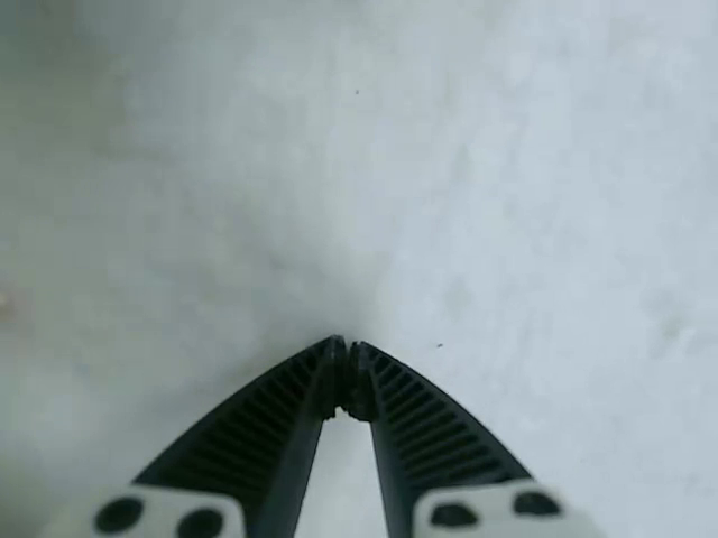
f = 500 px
Input: what is distance between the spot at pixel (617, 316) and the spot at pixel (524, 155)
(Unit: mm) Leave out the unit.
Output: 52
Input: What's the distance between the spot at pixel (521, 261) and the spot at pixel (336, 259) in mm? Leave out the unit.
Output: 50
Input: What's the camera's distance to the spot at pixel (521, 261) in mm? Leave out the unit.
Output: 135
Input: Estimate the camera's range to the spot at pixel (543, 472). (Unit: mm) Leave out the unit.
Output: 150
Input: Need to know if the spot at pixel (53, 364) is further from the camera than the spot at pixel (617, 316).
Output: No.
